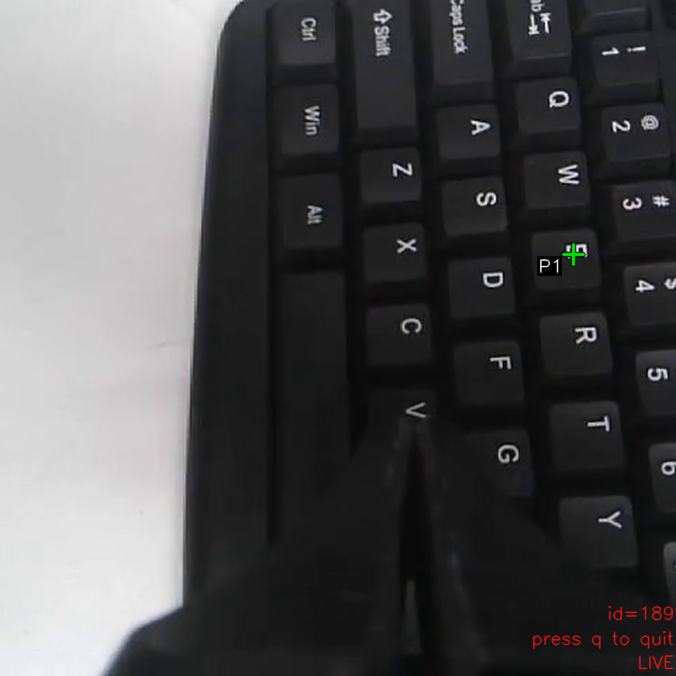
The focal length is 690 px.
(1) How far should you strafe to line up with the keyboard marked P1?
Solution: 3.6 centimeters to the right.
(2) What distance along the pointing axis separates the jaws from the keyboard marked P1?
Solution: About 4.6 centimeters.
